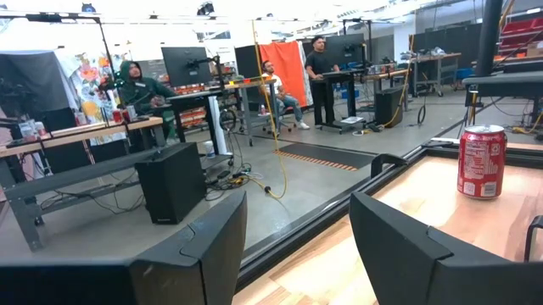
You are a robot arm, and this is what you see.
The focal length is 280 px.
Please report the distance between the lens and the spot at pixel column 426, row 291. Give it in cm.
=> approximately 6.1 cm
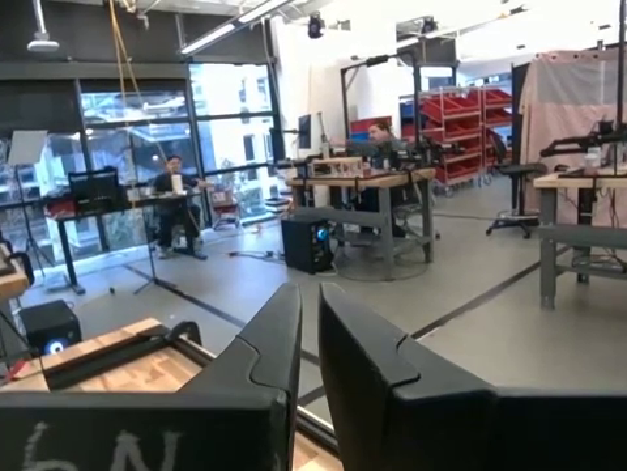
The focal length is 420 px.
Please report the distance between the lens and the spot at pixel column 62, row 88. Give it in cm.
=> approximately 380.8 cm
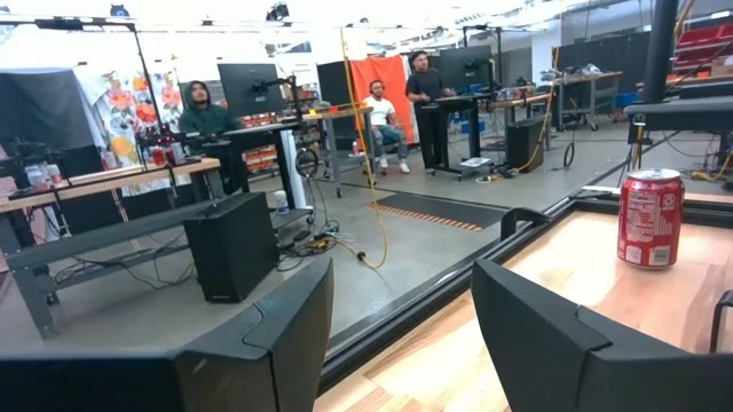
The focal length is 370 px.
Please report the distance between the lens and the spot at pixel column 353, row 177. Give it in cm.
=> approximately 501.7 cm
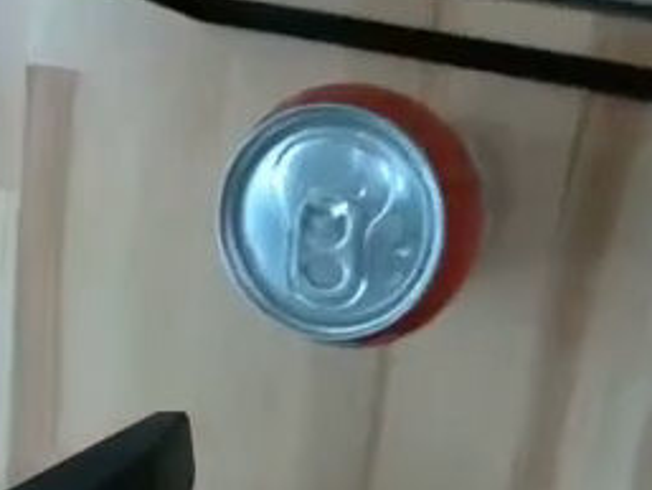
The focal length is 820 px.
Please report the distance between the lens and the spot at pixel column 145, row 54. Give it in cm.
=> approximately 33.6 cm
